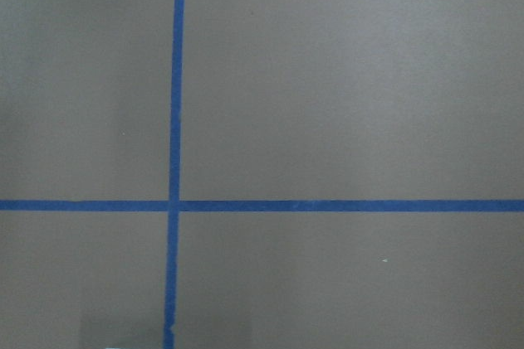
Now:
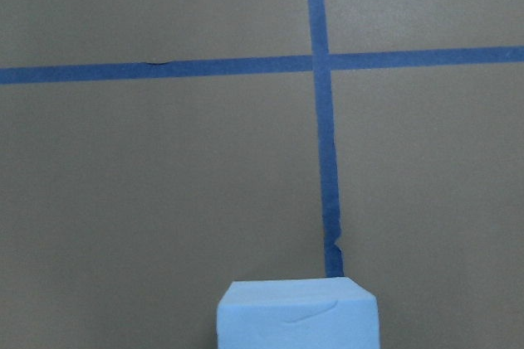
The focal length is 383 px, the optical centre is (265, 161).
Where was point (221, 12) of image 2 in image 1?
[115, 169]
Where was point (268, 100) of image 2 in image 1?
[138, 230]
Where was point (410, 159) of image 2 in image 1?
[222, 275]
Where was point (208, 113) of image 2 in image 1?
[101, 236]
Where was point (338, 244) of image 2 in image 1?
[172, 329]
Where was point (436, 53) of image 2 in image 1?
[248, 203]
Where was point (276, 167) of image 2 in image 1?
[139, 275]
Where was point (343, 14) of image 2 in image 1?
[191, 173]
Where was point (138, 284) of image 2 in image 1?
[53, 343]
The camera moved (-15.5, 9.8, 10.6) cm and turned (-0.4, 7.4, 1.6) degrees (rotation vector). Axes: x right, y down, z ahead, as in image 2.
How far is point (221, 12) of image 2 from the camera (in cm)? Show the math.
In image 1: (115, 169)
Lens distortion: small
Corrected for the turn = (115, 169) rotated by (0.4, -7.4, -1.6) degrees = (55, 172)
Disparity in x = 55 - 221 = -166 px
Pixels from centre = 55 - 265 = -210 px
Depth = (focal length * move right - pixels from centre * move ahead) / disparity = (383 * (-15.5) - (-210) * 10.6) / (-166) = (-5936.5 - (-2226)) / (-166) = -3710.5 / (-166) = 22.4 cm
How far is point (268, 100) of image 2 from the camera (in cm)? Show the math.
In image 1: (138, 230)
Lens distortion: small
Corrected for the turn = (138, 230) rotated by (0.4, -7.4, -1.6) degrees = (83, 235)
Disparity in x = 83 - 268 = -185 px
Pixels from centre = 83 - 265 = -182 px
Depth = (focal length * move right - pixels from centre * move ahead) / disparity = (383 * (-15.5) - (-182) * 10.6) / (-185) = (-5936.5 - (-1929.2)) / (-185) = -4007.3 / (-185) = 21.7 cm
